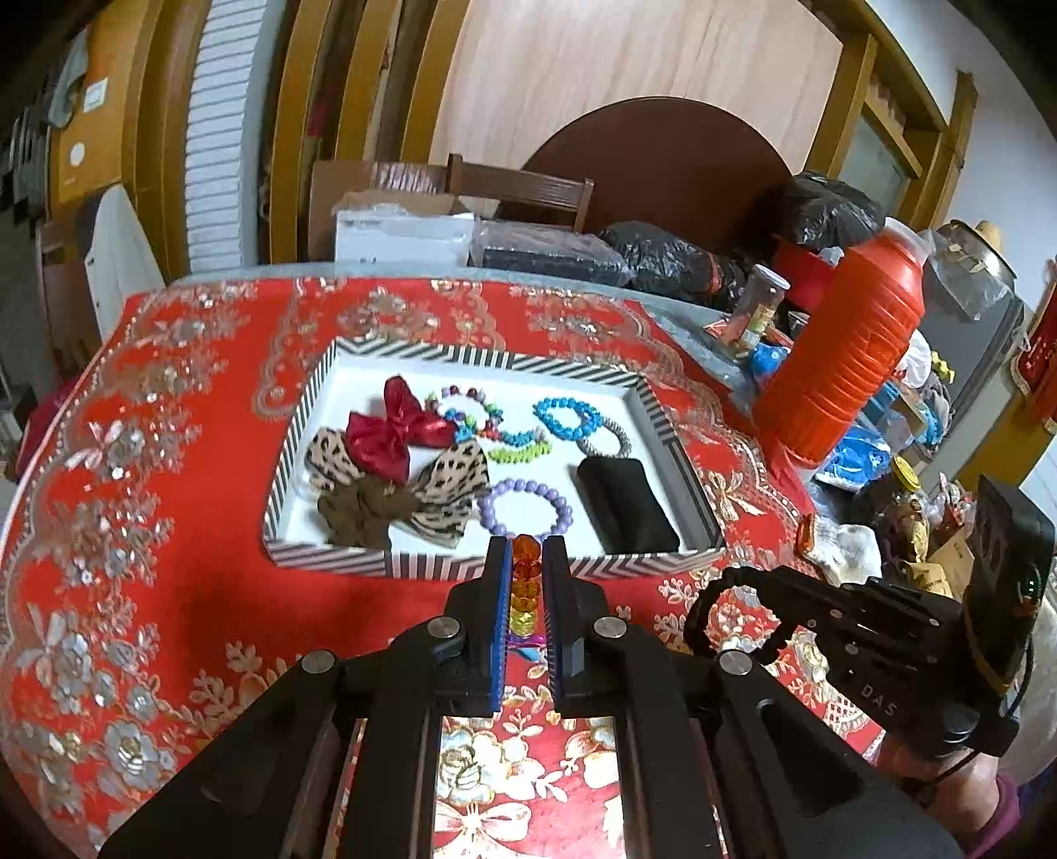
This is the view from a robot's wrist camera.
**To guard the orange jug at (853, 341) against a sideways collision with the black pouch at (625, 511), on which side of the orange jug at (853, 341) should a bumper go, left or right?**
Left.

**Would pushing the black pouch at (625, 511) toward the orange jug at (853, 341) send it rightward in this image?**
Yes.

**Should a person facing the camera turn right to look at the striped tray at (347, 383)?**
Yes.

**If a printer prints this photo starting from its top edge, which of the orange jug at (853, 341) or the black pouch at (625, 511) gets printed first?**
The orange jug.

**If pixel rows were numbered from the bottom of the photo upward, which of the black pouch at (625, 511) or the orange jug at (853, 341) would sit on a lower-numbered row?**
The black pouch.

